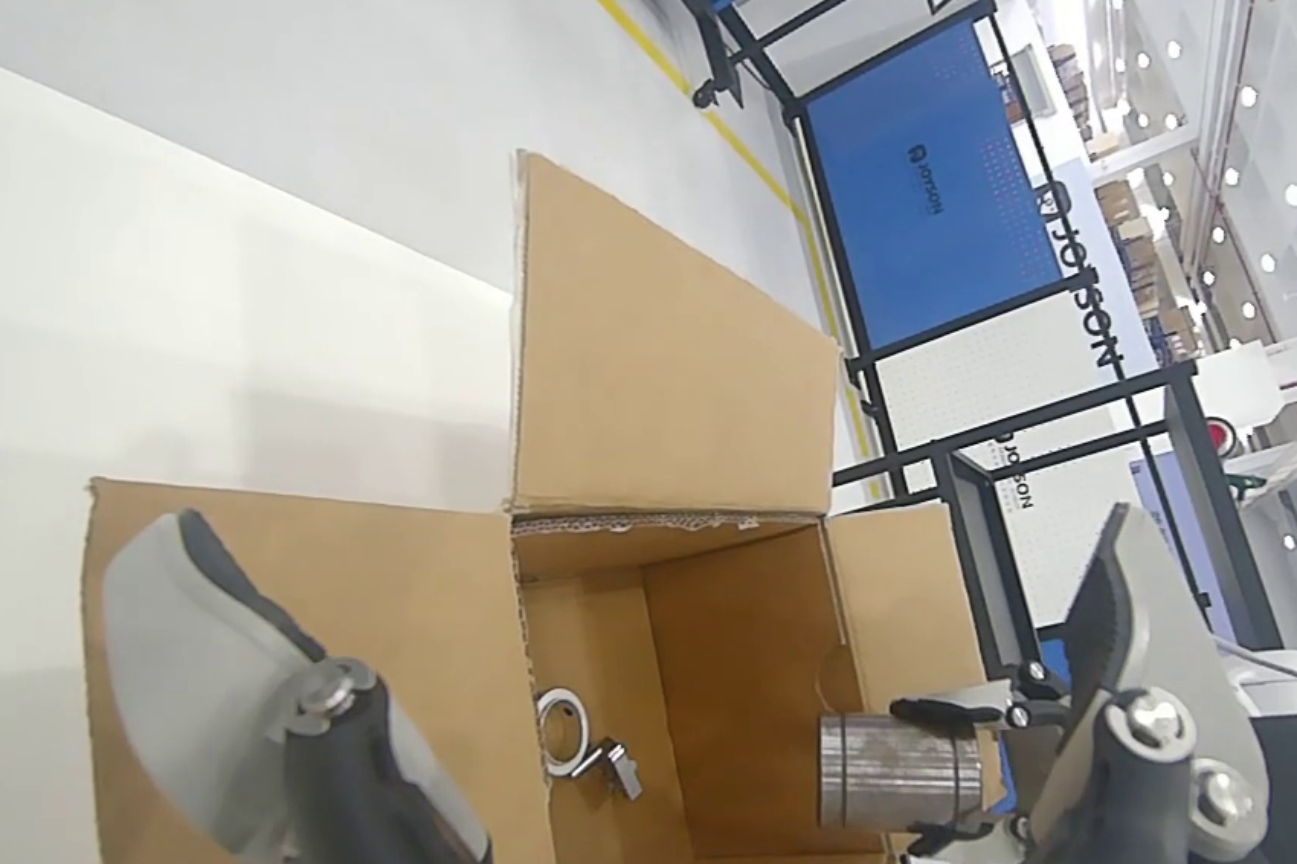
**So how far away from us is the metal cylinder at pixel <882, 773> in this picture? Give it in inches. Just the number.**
12.2

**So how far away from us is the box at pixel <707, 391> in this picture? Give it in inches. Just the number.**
14.1

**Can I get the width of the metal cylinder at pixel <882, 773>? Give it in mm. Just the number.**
46

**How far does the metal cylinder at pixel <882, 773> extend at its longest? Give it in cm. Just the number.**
7.0

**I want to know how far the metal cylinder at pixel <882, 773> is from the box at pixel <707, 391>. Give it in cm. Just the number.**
19.2

